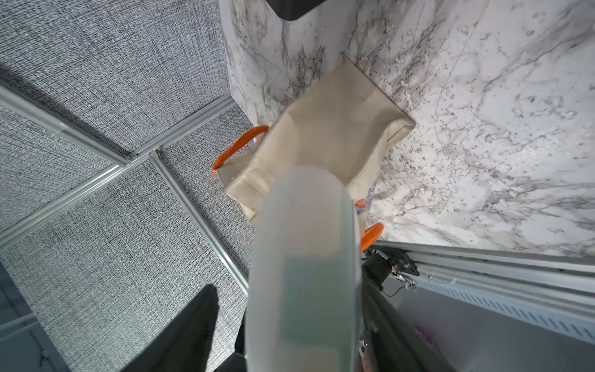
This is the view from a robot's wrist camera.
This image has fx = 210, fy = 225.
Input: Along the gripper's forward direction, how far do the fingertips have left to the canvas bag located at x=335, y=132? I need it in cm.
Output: Roughly 23.2cm
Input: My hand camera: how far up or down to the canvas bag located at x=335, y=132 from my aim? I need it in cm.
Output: 1.3cm up
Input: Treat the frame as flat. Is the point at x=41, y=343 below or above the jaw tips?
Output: Below
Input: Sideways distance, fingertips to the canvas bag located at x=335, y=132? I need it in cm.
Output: 6.3cm right
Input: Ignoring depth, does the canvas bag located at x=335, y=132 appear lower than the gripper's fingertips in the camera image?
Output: No
